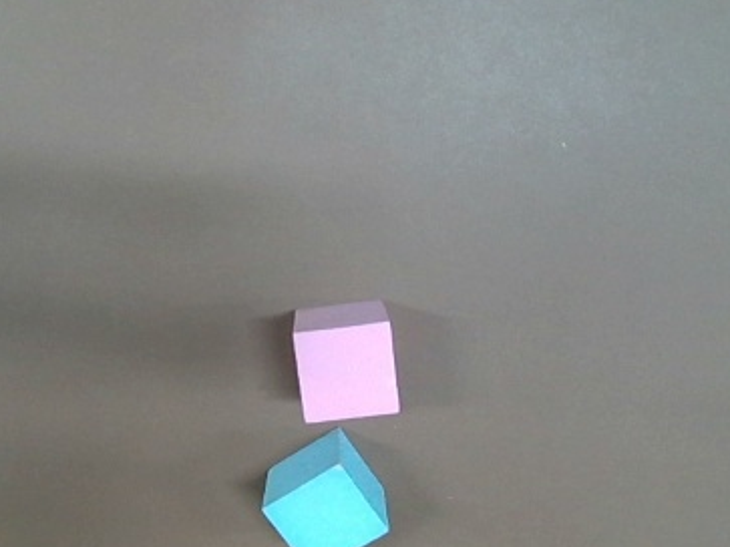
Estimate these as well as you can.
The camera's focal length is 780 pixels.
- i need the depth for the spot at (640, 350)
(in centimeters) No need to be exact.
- The depth of the spot at (640, 350) is 55 cm.
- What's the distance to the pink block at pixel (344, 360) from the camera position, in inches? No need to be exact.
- The camera sees the pink block at pixel (344, 360) at a depth of 19 in.
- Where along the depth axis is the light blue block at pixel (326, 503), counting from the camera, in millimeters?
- From the lens, the light blue block at pixel (326, 503) is about 499 mm away.
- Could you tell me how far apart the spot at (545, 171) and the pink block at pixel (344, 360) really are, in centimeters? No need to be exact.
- From the spot at (545, 171) to the pink block at pixel (344, 360) it is 18 cm.
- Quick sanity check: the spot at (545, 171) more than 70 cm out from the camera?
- no
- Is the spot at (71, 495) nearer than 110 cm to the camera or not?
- yes
